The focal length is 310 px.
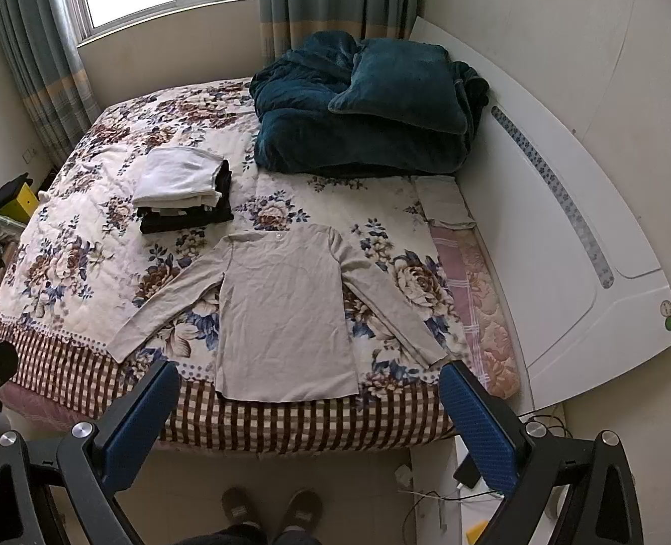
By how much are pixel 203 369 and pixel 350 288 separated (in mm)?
423

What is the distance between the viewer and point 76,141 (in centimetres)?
134.4

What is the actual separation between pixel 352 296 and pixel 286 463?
87.3cm

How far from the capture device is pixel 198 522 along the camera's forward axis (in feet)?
3.09

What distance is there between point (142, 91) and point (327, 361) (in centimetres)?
186.4

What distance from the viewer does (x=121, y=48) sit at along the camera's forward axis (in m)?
1.10

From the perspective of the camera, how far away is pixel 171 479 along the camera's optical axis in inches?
40.68

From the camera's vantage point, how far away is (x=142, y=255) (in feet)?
2.63

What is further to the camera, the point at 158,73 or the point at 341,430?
the point at 158,73

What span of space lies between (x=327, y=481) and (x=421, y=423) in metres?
0.74

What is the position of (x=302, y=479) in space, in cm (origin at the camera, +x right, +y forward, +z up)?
(-12.2, 111.3, -89.1)

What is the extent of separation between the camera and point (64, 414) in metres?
0.52

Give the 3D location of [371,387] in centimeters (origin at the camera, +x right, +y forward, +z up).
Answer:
(8.6, 68.3, -26.5)

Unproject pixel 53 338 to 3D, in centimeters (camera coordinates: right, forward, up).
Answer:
(-82.3, 61.3, -19.6)

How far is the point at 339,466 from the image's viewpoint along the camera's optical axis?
1154 millimetres

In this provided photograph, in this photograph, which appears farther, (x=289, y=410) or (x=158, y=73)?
(x=158, y=73)

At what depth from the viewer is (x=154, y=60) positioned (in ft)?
4.02

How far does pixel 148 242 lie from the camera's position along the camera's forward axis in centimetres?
83.0

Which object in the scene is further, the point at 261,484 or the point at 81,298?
the point at 261,484

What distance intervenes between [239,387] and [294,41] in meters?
1.58

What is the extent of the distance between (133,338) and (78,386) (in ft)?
0.75
